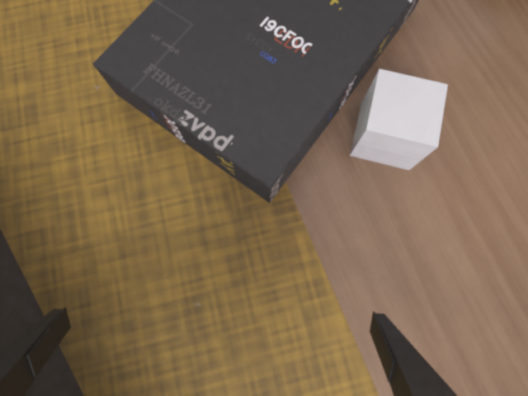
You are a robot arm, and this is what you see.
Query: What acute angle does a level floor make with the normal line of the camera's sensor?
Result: 76 degrees
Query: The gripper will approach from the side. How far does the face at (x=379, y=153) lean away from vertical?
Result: 0 degrees
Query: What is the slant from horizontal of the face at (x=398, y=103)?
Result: 0 degrees
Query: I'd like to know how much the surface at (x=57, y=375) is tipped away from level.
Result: 90 degrees
